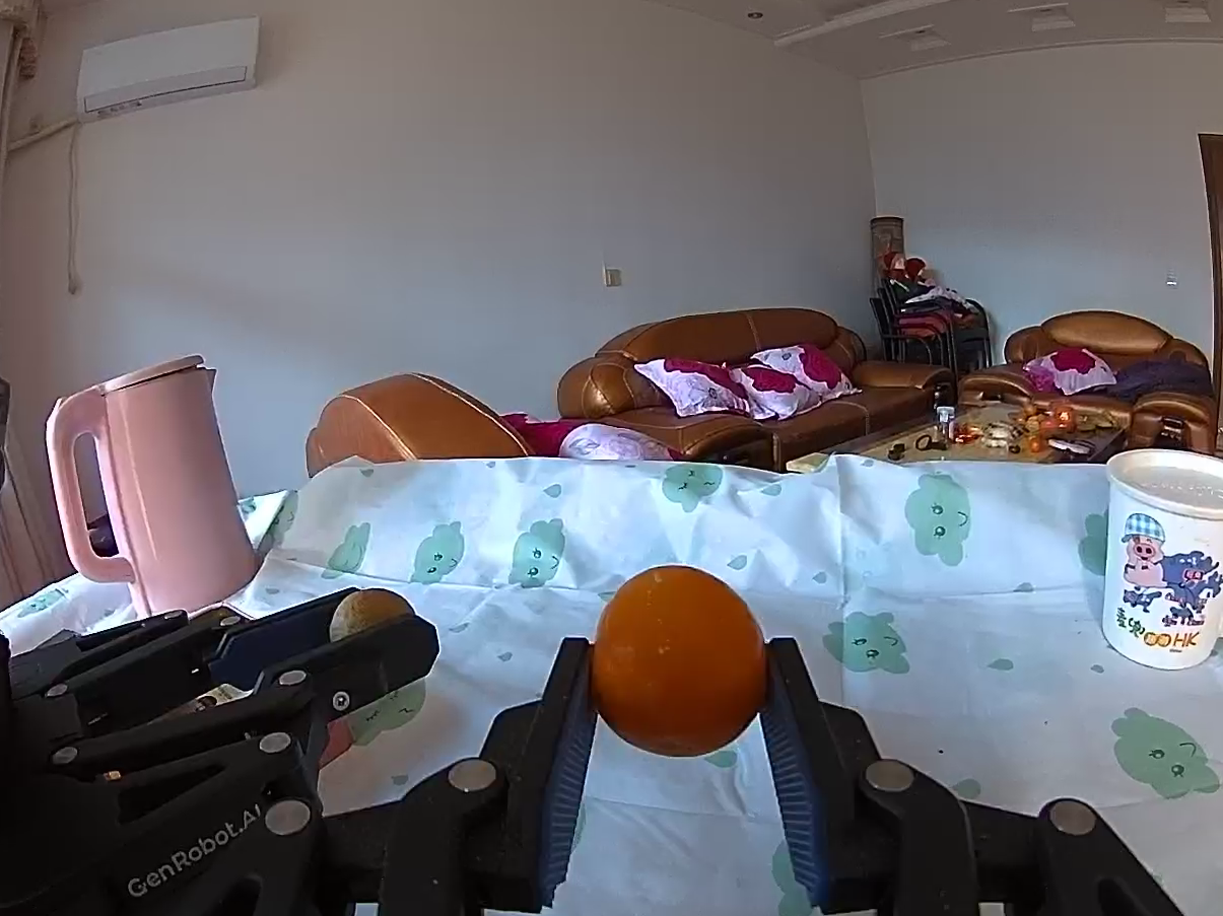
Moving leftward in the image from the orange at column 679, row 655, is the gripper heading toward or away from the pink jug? Toward.
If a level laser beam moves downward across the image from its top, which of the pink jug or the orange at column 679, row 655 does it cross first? The pink jug.
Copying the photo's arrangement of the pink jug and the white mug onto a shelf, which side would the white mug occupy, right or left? Right.
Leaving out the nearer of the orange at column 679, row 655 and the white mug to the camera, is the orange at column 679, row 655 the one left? No.
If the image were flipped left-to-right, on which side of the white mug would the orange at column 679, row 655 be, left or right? Right.
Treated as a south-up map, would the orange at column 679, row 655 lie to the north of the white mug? Yes.
